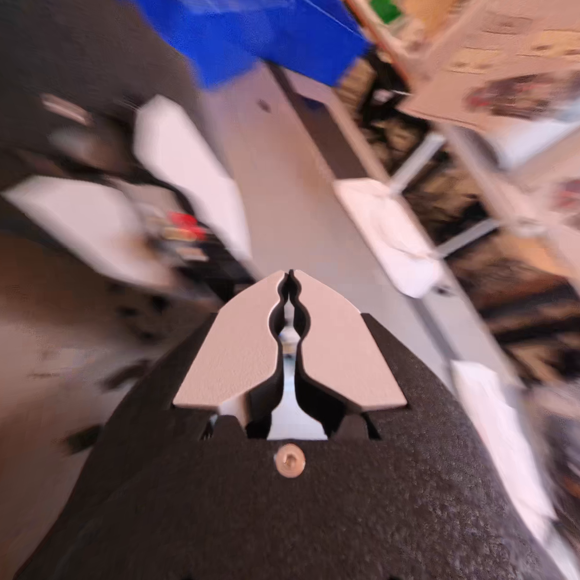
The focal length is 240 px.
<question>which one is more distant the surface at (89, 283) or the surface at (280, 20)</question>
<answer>surface at (280, 20)</answer>
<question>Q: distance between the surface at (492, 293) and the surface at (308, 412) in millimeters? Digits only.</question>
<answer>2456</answer>
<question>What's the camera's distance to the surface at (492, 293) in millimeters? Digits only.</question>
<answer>1936</answer>
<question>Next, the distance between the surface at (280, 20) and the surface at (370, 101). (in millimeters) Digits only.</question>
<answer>2212</answer>
